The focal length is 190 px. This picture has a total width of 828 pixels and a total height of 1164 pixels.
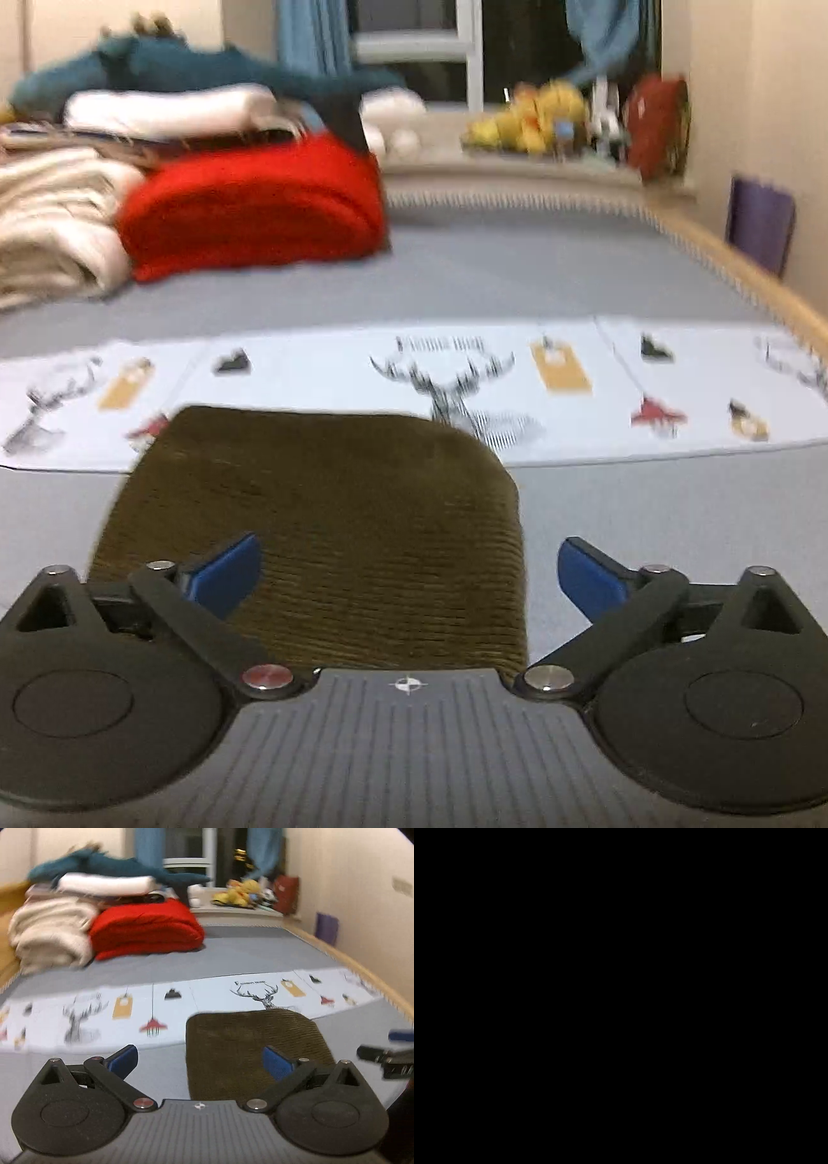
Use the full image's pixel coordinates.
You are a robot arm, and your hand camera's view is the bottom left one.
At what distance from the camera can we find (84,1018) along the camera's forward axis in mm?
528

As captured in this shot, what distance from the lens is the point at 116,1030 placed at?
498mm

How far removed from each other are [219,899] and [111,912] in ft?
3.753

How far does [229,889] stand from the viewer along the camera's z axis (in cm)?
164.6

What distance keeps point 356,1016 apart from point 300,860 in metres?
1.518

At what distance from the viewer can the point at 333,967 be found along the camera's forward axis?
0.881 meters

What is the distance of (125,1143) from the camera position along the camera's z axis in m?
0.040

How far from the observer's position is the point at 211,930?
1.370 meters

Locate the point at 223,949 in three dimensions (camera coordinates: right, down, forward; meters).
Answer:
(0.112, -0.284, 1.028)

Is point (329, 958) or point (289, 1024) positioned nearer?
point (289, 1024)

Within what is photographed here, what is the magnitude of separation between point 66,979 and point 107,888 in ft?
1.701

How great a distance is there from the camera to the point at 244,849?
1.748 metres

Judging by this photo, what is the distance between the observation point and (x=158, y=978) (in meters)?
0.746

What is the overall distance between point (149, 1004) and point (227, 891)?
5.425 feet

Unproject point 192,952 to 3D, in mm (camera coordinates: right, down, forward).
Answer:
(-51, -255, 989)

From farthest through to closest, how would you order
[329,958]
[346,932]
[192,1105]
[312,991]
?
1. [346,932]
2. [329,958]
3. [312,991]
4. [192,1105]

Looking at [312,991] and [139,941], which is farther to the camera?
[139,941]

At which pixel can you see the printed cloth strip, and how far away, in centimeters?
[212, 996], 64.4 centimeters
